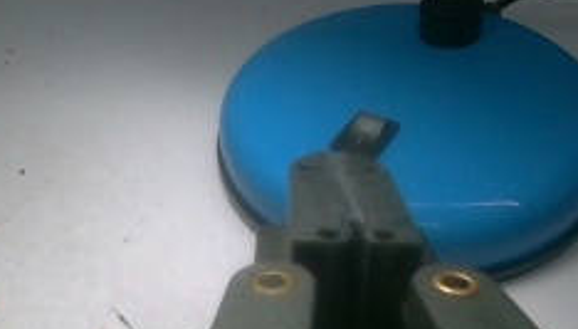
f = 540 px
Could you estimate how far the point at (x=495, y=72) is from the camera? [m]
about 0.196 metres
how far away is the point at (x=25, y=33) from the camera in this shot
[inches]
about 12.0 inches
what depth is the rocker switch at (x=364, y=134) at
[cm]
about 17.4 centimetres
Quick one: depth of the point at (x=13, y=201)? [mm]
about 203 millimetres
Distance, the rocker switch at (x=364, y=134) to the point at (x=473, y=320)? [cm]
about 11.5 centimetres
